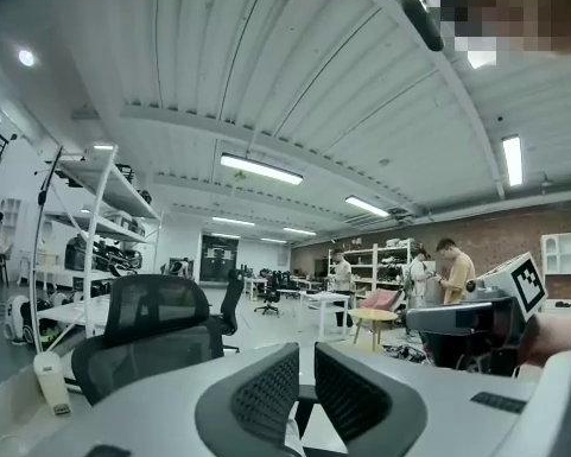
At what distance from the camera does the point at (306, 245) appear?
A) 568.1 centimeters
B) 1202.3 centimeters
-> A)
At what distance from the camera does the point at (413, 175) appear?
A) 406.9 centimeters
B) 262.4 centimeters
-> B)
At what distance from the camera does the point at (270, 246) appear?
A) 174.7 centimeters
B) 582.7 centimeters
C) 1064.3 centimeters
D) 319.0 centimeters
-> B)
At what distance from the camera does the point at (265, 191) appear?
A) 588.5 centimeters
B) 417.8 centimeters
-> B)
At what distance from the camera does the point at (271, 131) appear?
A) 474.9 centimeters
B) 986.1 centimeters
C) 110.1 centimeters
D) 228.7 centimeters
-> D)
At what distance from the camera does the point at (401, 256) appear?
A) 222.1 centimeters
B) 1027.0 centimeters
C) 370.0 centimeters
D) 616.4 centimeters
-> C)
